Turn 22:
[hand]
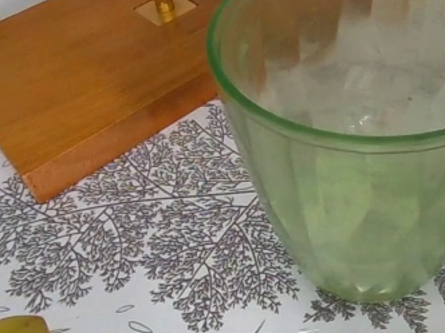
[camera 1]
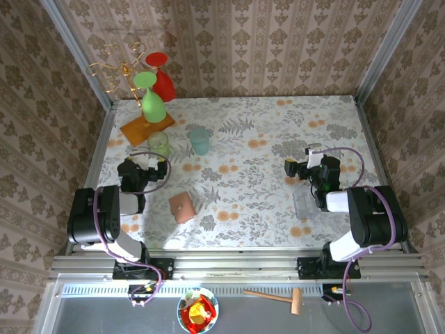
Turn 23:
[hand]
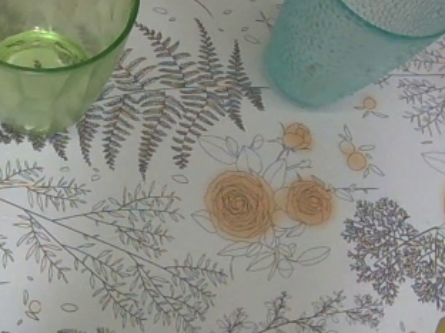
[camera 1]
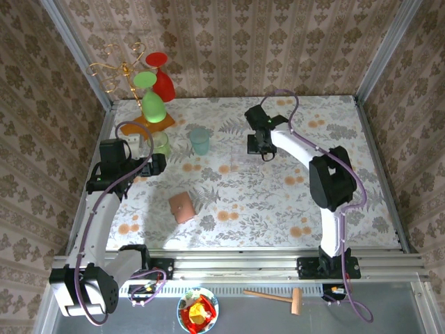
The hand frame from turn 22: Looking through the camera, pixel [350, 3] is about 15.8 cm away.
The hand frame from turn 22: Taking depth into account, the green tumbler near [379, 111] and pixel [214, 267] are 8.3 cm apart.
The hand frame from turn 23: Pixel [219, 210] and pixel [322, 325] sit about 8.0 cm from each other.
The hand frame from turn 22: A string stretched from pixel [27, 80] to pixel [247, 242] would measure 13.6 cm.
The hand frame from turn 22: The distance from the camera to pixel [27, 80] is 25.8 cm.
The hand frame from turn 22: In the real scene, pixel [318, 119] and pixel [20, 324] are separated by 12.3 cm, point to point.
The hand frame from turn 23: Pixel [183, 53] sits 33.5 cm from the camera.
